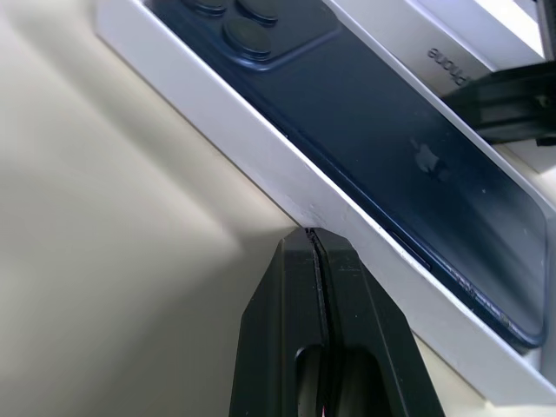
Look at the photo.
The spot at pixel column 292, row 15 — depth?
12.0cm.
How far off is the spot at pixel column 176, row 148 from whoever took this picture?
10.6cm.
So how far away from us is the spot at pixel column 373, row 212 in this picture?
9.5cm.
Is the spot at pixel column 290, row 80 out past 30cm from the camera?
No.
